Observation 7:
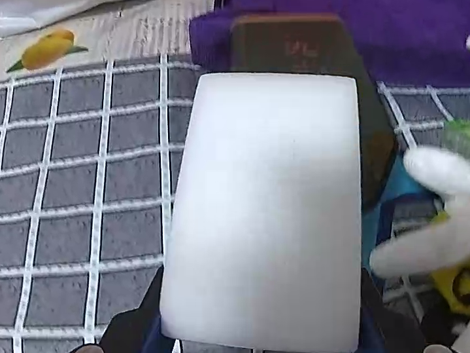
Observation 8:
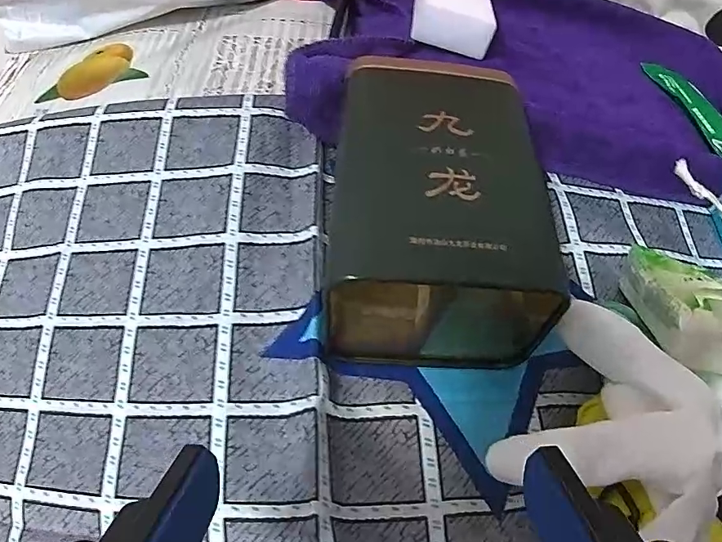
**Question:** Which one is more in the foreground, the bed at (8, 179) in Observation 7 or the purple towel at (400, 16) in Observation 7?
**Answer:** The bed.

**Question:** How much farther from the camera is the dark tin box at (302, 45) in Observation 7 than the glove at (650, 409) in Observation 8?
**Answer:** 8.2 cm.

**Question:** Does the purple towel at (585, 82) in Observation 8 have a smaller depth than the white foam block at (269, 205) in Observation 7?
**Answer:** No.

